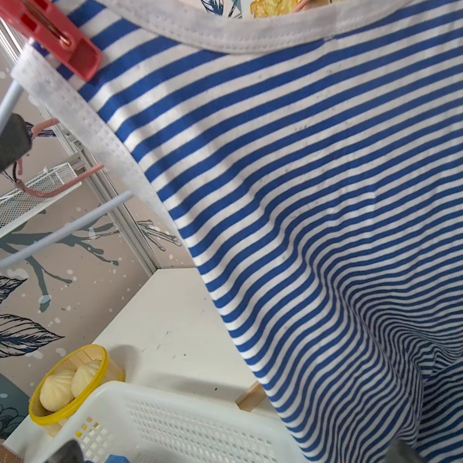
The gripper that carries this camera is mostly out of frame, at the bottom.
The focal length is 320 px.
L/R offset from the gripper to the small red plastic clothespin at <29, 12>:
76 millimeters left.
the small red plastic clothespin at <29, 12> forward distance from tips along the gripper's pointing direction:
81 millimeters.
